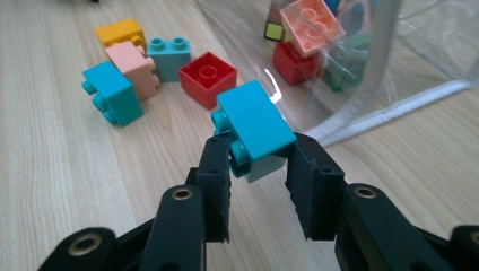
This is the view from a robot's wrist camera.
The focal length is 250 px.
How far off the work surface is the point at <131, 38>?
0.027 meters.

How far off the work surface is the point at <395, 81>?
0.000 meters.

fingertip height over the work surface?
0.051 meters.

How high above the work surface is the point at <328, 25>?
0.046 meters.

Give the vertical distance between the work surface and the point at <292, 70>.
0.017 meters.

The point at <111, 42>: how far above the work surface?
0.029 meters.

